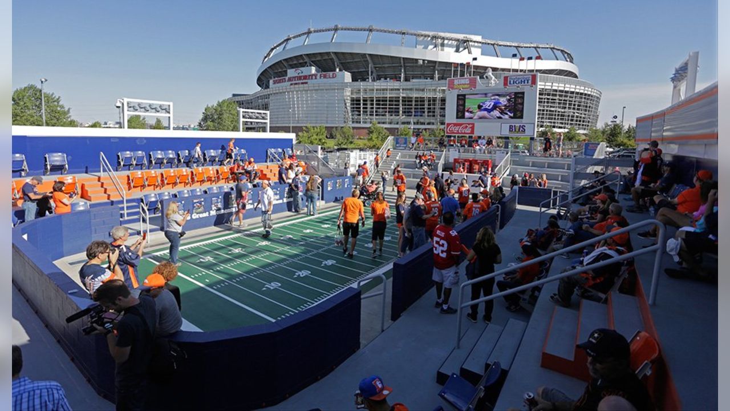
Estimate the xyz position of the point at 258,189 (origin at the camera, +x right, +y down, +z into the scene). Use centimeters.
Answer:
(-454, -69, 1689)

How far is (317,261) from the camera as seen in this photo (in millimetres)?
11625

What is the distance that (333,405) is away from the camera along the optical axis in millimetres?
4957

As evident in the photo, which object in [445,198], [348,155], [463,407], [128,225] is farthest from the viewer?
[348,155]

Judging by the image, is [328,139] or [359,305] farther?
[328,139]

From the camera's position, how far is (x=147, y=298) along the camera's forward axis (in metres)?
3.93

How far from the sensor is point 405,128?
66750mm

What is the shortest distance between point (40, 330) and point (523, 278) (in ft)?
27.2

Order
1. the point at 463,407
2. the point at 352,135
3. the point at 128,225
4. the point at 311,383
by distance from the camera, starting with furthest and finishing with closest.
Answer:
1. the point at 352,135
2. the point at 128,225
3. the point at 311,383
4. the point at 463,407

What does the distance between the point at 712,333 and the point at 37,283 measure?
9384 mm

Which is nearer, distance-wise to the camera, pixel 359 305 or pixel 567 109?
pixel 359 305

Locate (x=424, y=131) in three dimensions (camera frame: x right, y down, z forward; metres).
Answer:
(10.68, -13.46, 72.00)

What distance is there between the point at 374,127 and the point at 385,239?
169 feet

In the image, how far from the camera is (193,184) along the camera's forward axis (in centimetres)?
2184

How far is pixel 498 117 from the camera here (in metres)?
29.4

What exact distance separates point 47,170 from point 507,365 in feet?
66.9

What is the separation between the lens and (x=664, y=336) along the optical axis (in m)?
4.01

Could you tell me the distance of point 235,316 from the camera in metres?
8.11

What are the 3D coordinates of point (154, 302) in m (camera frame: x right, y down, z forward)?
(-2.24, 1.03, 4.24)

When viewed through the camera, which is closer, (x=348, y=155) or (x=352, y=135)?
(x=348, y=155)

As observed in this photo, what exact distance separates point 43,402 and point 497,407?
3953mm

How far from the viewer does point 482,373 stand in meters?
5.14

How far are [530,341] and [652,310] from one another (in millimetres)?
1581
